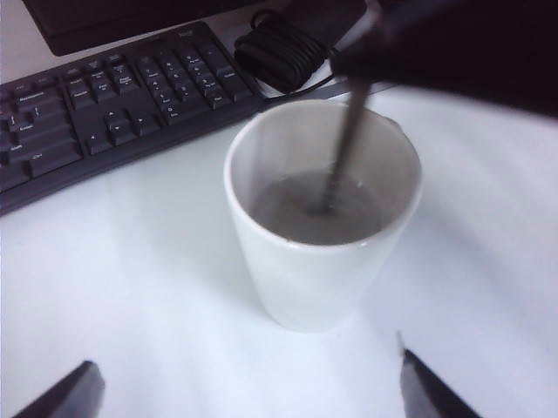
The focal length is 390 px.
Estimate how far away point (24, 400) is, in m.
0.230
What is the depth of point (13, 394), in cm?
23.1
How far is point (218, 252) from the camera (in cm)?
28.3
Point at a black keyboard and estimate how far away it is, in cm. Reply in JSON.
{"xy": [93, 113], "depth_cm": 32.6}
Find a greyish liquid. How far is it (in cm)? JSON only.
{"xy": [285, 209], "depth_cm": 23.2}
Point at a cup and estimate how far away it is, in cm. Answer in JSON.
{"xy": [310, 285], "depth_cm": 17.5}
